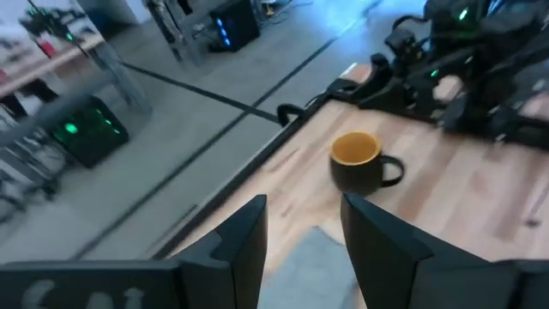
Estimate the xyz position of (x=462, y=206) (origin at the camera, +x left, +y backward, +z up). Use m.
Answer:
(-0.332, -0.493, -0.088)

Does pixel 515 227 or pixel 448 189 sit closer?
pixel 515 227

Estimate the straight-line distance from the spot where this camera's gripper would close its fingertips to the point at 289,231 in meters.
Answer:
0.460

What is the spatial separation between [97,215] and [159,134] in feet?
2.546

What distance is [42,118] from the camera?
6.394 feet

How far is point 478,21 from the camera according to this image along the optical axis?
43.5 cm

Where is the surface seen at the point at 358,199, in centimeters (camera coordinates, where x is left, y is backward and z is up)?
(-2.9, -9.8, -1.5)

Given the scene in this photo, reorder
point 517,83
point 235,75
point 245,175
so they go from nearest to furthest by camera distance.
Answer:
1. point 517,83
2. point 245,175
3. point 235,75

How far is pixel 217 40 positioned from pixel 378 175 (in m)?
3.168

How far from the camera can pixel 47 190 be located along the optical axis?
2372 millimetres

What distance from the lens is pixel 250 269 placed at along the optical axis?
0.074 metres

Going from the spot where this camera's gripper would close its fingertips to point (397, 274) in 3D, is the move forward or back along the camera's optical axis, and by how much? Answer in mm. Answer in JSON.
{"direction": "back", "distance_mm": 45}

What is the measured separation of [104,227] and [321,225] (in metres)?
1.889

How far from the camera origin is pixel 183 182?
1872mm

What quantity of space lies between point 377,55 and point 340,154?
0.717ft

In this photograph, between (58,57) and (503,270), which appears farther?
(58,57)

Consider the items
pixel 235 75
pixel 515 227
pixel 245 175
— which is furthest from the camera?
pixel 235 75

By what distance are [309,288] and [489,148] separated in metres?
0.460

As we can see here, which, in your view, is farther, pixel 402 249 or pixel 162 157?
pixel 162 157

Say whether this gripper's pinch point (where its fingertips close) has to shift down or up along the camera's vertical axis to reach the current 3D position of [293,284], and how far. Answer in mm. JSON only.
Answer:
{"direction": "down", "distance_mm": 189}

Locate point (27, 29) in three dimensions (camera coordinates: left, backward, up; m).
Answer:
(1.884, -2.073, 0.959)

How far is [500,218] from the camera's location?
46.1 centimetres

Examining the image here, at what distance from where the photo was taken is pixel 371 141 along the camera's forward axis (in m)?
0.516

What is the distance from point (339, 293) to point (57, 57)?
8.067 feet

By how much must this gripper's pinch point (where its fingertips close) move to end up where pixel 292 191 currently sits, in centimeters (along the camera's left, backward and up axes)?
(-2.3, -50.8, -5.8)

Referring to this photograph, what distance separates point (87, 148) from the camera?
2202 millimetres

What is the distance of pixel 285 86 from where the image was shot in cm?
234.0
